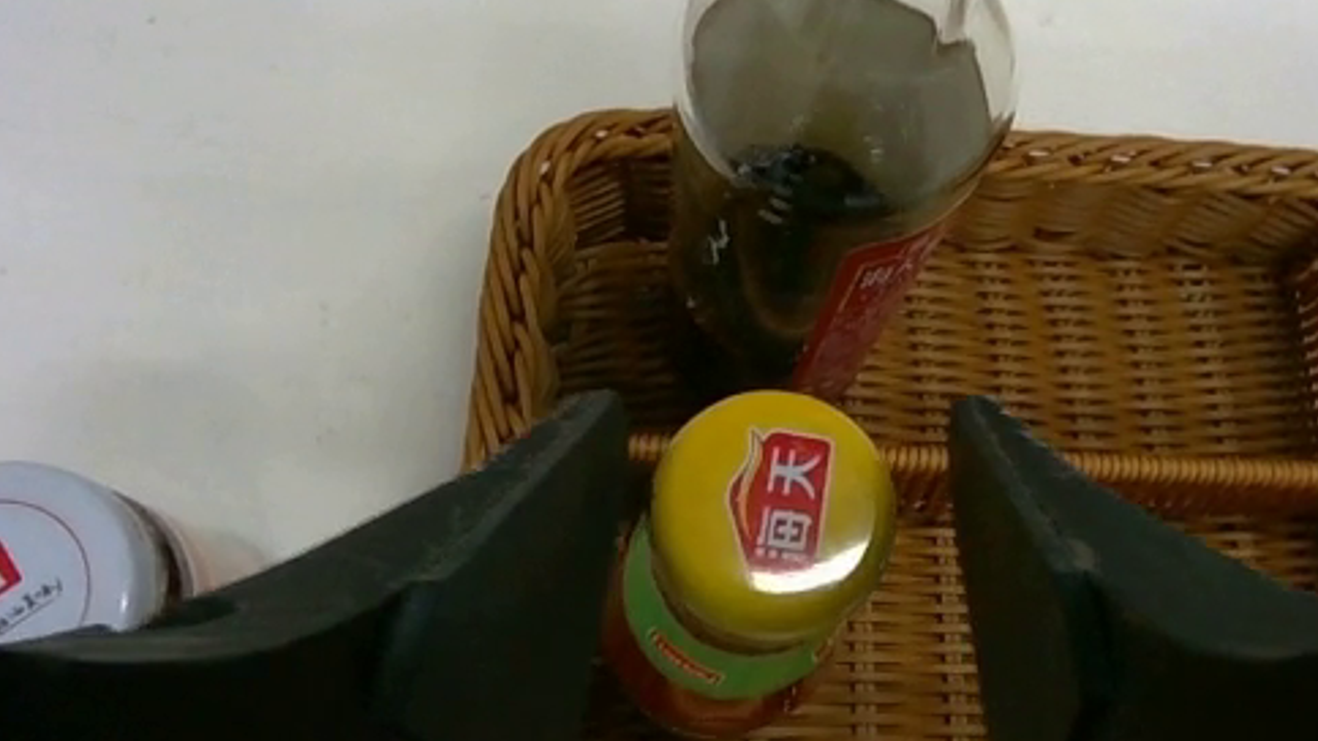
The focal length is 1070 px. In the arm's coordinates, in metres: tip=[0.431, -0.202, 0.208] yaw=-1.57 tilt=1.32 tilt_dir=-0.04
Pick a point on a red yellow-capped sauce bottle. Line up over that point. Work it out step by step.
Red yellow-capped sauce bottle: pixel (766, 532)
Going straight down, the gripper lands at: (782, 419)
Error right in the picture ≈ -0.002 m
Error up in the picture ≈ -0.017 m
Picture right, in the arm's axes = (cos(yaw), sin(yaw)) = (cos(-1.57), sin(-1.57)) = (0.001, -1.000)
Picture up, in the arm's axes = (-sin(yaw), cos(yaw)) = (1.000, 0.001)
Move = error right × picture right + error up × picture up = -0.002 × (0.001, -1.000) + (-0.017) × (1.000, 0.001) = (-0.017, 0.002) m
Goal = tip + move = (0.431, -0.202) + (-0.017, 0.002) = (0.414, -0.200) m
Distance to move = √((-0.017)² + 0.002²) = 0.017 m
Already lined up (within 0.02 m)? 0.017 < 0.02, so yes
